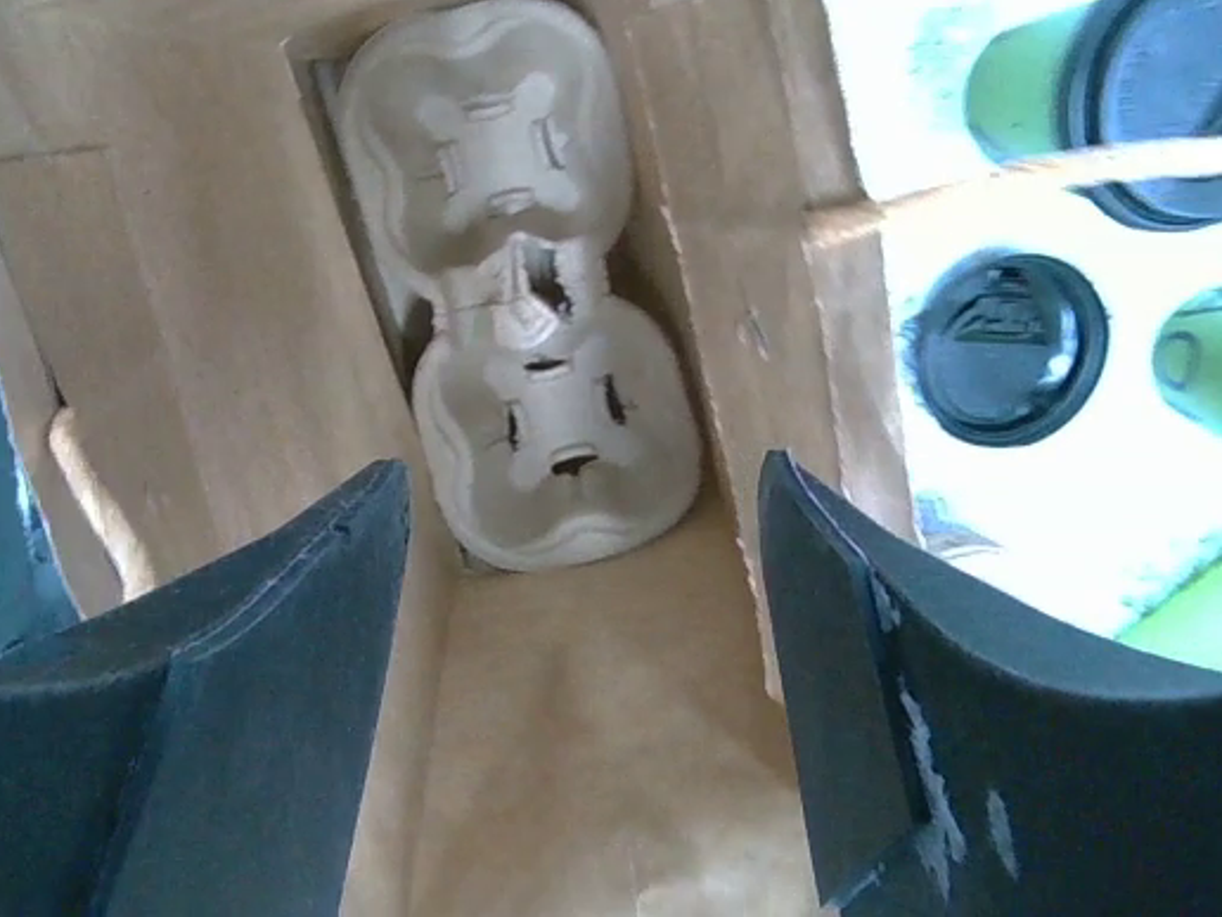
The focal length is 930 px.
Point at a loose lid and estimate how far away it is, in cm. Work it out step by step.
Pixel: (1007, 347)
Opposite edges: (1007, 254), (1007, 446)
Span in the image = 446 − 254 = 192 px
Actual span ≈ 9.0 cm
Distance = focal length × actual span / span in the image = 930 × 9.0 / 192 = 43.6 cm
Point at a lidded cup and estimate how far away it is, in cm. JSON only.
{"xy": [1149, 50], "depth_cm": 29.0}
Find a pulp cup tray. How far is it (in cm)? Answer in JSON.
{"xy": [534, 287], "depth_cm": 37.1}
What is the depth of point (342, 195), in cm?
34.9
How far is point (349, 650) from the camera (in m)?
0.113
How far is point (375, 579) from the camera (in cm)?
12.6
